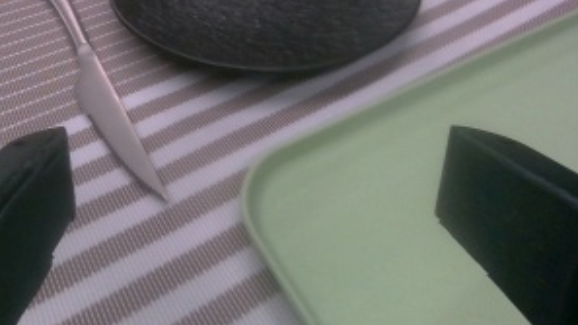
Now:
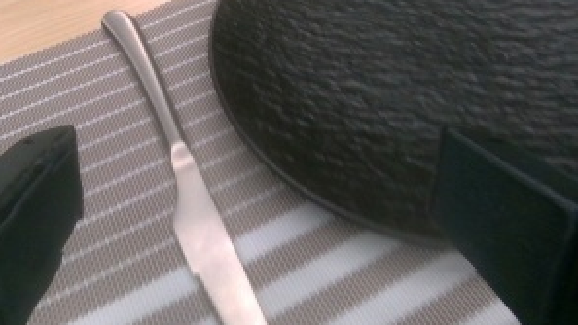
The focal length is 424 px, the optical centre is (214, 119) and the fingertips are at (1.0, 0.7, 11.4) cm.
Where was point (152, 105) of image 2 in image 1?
[67, 28]
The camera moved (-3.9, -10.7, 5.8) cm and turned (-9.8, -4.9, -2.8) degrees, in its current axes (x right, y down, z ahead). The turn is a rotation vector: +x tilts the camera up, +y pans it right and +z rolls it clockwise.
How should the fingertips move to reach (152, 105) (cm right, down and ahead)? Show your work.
In image 1: (67, 28)
Lens distortion: small
Corrected for the turn = (67, 28) rotated by (9.8, 4.9, 2.8) degrees = (106, -55)
Disparity in y = -55 - 105 = -160 px
Pixels from centre = -55 - 119 = -174 px
Depth = (focal length * move down - pixels from centre * move ahead) / disparity = (424 * (-10.7) - (-174) * 5.8) / (-160) = (-4536.8 - (-1009.2)) / (-160) = -3527.6 / (-160) = 22.0 cm
Right of the camera = (x - centre x) * depth / focal length = (152 - 214) * 22.0 / 424 = -3.2 cm
Down from the camera = (y - centre y) * depth / focal length = (105 - 119) * 22.0 / 424 = -0.7 cm
From the fingertips = (right, down, depth) - fingertips = (-3.2, -0.7, 22.0) - (1.0, 0.7, 11.4) = (-4.2, -1.4, 10.6) cm
Would closing now pinch that exact spot? no
